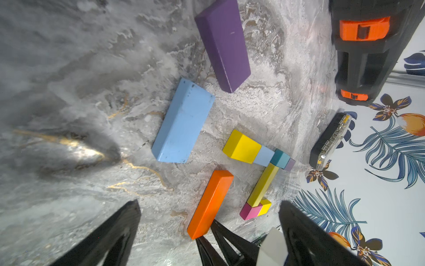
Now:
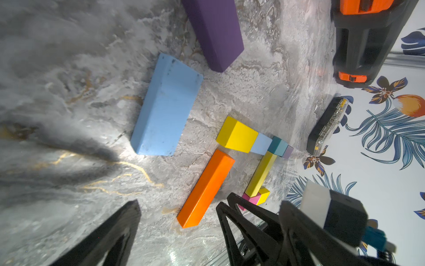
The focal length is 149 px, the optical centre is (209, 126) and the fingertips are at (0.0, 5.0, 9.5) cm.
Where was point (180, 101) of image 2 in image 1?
[196, 118]
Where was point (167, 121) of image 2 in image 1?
[184, 134]
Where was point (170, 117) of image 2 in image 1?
[186, 130]
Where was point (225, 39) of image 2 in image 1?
[235, 66]
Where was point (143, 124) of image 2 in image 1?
[165, 136]
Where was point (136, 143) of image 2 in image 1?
[157, 151]
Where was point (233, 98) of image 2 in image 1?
[239, 113]
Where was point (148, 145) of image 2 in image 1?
[167, 153]
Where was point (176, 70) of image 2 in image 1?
[195, 92]
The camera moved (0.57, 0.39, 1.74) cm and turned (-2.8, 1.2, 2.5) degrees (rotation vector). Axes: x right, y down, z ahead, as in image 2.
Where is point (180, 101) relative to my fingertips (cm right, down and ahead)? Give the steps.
In image 1: (196, 118)
Lens distortion: small
With the camera's turn undone = (196, 118) rotated by (2.8, -1.2, -2.5) degrees = (192, 111)
Shift in x = 192 - 180 = 12 px
Pixels from centre = 192 - 209 = -17 px
Depth = (focal length * move right - pixels from centre * move ahead) / shift = (149 * 0.57 - (-17) * 1.74) / 12 = (84.93 - (-29.58)) / 12 = 114.51 / 12 = 9.5 cm
Right of the camera = (x - centre x) * depth / focal length = (180 - 209) * 9.5 / 149 = -1.8 cm
Down from the camera = (y - centre y) * depth / focal length = (101 - 126) * 9.5 / 149 = -1.6 cm
Offset = (right, down, depth) - fingertips = (-1.8, -1.6, 9.5) - (0.0, 5.0, 9.5) = (-1.8, -6.6, 0.0) cm
Between the fingers? no
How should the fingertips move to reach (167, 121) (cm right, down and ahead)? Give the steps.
In image 1: (184, 134)
Lens distortion: small
With the camera's turn undone = (184, 134) rotated by (2.8, -1.2, -2.5) degrees = (181, 128)
Shift in x = 181 - 167 = 14 px
Pixels from centre = 181 - 209 = -28 px
Depth = (focal length * move right - pixels from centre * move ahead) / shift = (149 * 0.57 - (-28) * 1.74) / 14 = (84.93 - (-48.72)) / 14 = 133.65 / 14 = 9.5 cm
Right of the camera = (x - centre x) * depth / focal length = (167 - 209) * 9.5 / 149 = -2.7 cm
Down from the camera = (y - centre y) * depth / focal length = (121 - 126) * 9.5 / 149 = -0.3 cm
Offset = (right, down, depth) - fingertips = (-2.7, -0.3, 9.5) - (0.0, 5.0, 9.5) = (-2.7, -5.3, 0.0) cm
Between the fingers? no
